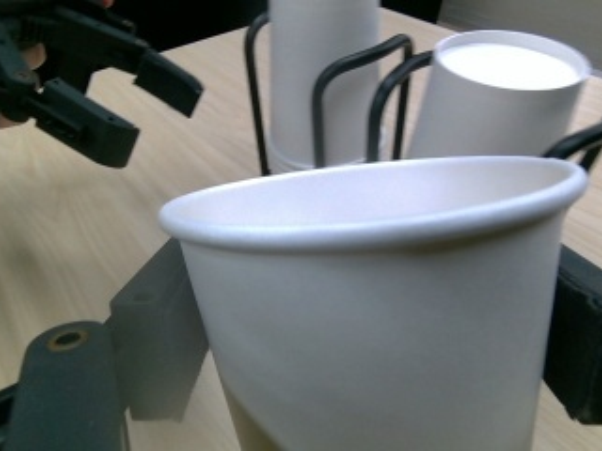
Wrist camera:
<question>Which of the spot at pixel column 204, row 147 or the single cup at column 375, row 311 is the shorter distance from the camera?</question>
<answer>single cup at column 375, row 311</answer>
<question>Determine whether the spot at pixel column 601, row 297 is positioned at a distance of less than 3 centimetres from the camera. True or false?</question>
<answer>False</answer>
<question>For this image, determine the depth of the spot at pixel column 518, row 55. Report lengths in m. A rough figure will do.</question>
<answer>0.15</answer>
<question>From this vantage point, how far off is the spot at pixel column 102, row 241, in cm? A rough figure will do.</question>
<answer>29</answer>
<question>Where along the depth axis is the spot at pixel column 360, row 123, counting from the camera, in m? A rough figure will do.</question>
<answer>0.22</answer>
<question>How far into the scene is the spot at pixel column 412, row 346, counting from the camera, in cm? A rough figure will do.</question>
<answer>5</answer>
